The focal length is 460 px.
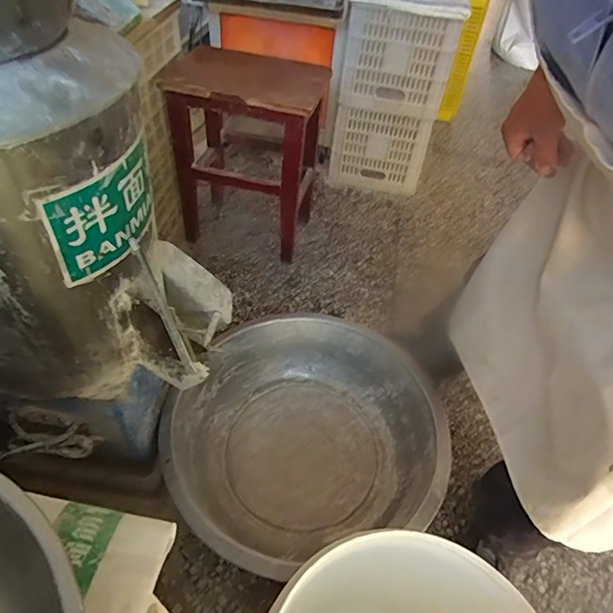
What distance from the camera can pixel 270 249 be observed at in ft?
4.678

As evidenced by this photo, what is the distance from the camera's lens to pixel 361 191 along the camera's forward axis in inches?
67.28

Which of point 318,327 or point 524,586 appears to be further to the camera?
point 318,327

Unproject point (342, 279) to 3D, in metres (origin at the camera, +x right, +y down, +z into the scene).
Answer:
(0.105, -0.079, 1.359)

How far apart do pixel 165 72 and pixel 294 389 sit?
2.757 ft

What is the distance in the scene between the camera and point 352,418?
1.037m

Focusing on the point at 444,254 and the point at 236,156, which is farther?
the point at 236,156

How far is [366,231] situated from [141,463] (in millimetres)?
1003

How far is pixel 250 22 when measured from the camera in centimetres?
150.2

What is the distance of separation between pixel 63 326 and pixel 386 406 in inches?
27.62

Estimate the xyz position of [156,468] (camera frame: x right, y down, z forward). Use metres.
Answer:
(-0.287, 0.310, 0.876)

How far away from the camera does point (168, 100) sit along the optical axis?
1.104 m

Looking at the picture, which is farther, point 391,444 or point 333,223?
point 333,223

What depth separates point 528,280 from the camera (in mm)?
660

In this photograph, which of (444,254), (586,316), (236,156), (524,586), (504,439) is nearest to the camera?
(586,316)

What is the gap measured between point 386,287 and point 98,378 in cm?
88.9

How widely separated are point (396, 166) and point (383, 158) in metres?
0.053

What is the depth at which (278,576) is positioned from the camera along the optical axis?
717 mm

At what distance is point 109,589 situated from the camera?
0.937ft

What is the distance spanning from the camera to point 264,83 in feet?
3.580

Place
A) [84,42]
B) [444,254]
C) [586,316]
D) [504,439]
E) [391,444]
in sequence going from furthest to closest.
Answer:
[444,254], [391,444], [504,439], [586,316], [84,42]

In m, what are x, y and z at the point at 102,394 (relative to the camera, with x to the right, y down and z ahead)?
(-0.298, 0.129, 0.669)

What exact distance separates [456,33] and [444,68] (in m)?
0.095
